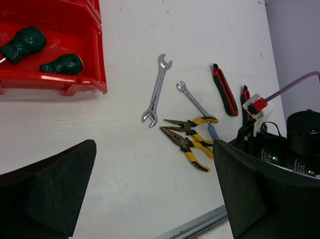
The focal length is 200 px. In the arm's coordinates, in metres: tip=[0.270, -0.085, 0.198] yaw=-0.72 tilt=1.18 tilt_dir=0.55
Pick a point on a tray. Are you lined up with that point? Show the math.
Tray: at (75, 84)
Where the gripper would land if lowered vertically: (84, 152)
Offset right in the image ~ -0.036 m
Offset up in the image ~ 0.085 m
Image right, in the arm's axes = (cos(yaw), sin(yaw)) = (cos(-0.72), sin(-0.72)) = (0.752, -0.659)
Image up, in the arm's axes = (-sin(yaw), cos(yaw)) = (0.659, 0.752)
Move = offset right * image right + offset up * image up = -0.036 * (0.752, -0.659) + 0.085 * (0.659, 0.752) = (0.029, 0.088) m
Target = tip + move = (0.270, -0.085) + (0.029, 0.088) = (0.299, 0.003) m
Length of the move = sqrt(0.029**2 + 0.088**2) = 0.093 m
Lined up (within 0.02 m)? 0.093 >= 0.02, so no
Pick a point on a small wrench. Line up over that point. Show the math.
Small wrench: at (192, 99)
Where the gripper would land if lowered vertically: (84, 152)
Offset right in the image ~ 0.237 m
Offset up in the image ~ 0.130 m
Image right, in the arm's axes = (cos(yaw), sin(yaw)) = (cos(-0.72), sin(-0.72)) = (0.752, -0.659)
Image up, in the arm's axes = (-sin(yaw), cos(yaw)) = (0.659, 0.752)
Move = offset right * image right + offset up * image up = 0.237 * (0.752, -0.659) + 0.130 * (0.659, 0.752) = (0.264, -0.058) m
Target = tip + move = (0.270, -0.085) + (0.264, -0.058) = (0.534, -0.143) m
Length of the move = sqrt(0.264**2 + (-0.058)**2) = 0.270 m
Lined up already (within 0.02 m)? 0.270 >= 0.02, so no
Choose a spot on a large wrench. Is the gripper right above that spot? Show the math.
Large wrench: at (156, 89)
Where the gripper would land if lowered vertically: (84, 152)
Offset right in the image ~ 0.134 m
Offset up in the image ~ 0.134 m
Image right, in the arm's axes = (cos(yaw), sin(yaw)) = (cos(-0.72), sin(-0.72)) = (0.752, -0.659)
Image up, in the arm's axes = (-sin(yaw), cos(yaw)) = (0.659, 0.752)
Move = offset right * image right + offset up * image up = 0.134 * (0.752, -0.659) + 0.134 * (0.659, 0.752) = (0.189, 0.012) m
Target = tip + move = (0.270, -0.085) + (0.189, 0.012) = (0.459, -0.073) m
Length of the move = sqrt(0.189**2 + 0.012**2) = 0.189 m
Lined up (within 0.02 m)? 0.189 >= 0.02, so no
